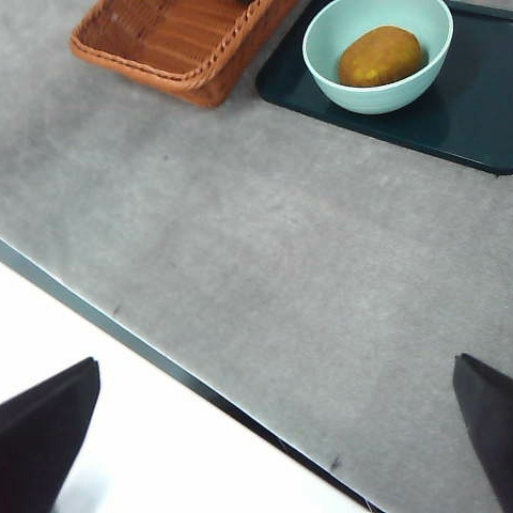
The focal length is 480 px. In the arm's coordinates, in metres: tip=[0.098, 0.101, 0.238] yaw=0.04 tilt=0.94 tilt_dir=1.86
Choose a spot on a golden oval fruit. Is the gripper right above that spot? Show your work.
Golden oval fruit: at (381, 56)
Going straight down, the gripper lands at: (384, 470)
Offset right in the picture ≈ 0.035 m
Offset up in the picture ≈ 0.303 m
Picture right, in the arm's axes = (cos(yaw), sin(yaw)) = (cos(0.04), sin(0.04)) = (0.999, 0.040)
Picture up, in the arm's axes = (-sin(yaw), cos(yaw)) = (-0.040, 0.999)
Move = offset right × picture right + offset up × picture up = 0.035 × (0.999, 0.040) + 0.303 × (-0.040, 0.999) = (0.023, 0.304) m
New position = tip + move = (0.098, 0.101) + (0.023, 0.304) = (0.121, 0.405) m
Distance to move = √(0.023² + 0.304²) = 0.305 m
Lined up (within 0.02 m)? 0.305 ≥ 0.02, so no
